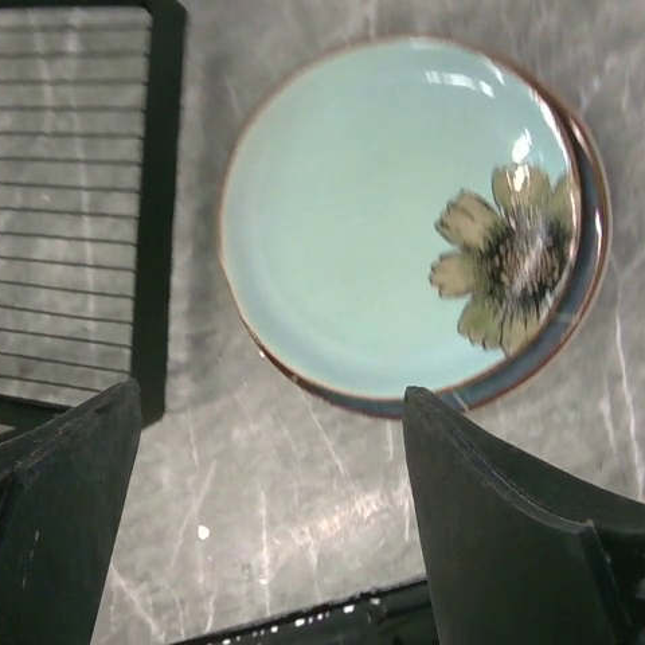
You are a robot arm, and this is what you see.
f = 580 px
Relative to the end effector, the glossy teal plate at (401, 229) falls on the right.
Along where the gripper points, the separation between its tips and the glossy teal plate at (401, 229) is 17 cm.
